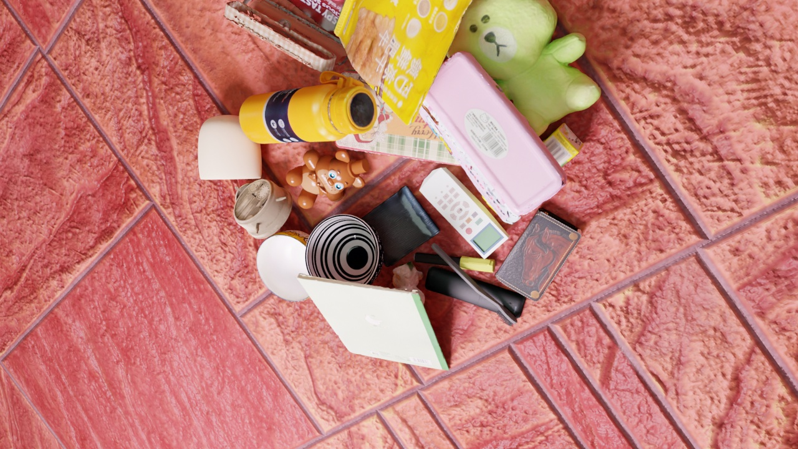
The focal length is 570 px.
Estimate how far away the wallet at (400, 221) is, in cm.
87.6
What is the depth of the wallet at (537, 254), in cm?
80.6
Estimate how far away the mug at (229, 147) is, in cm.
91.5
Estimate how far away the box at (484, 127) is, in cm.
68.8
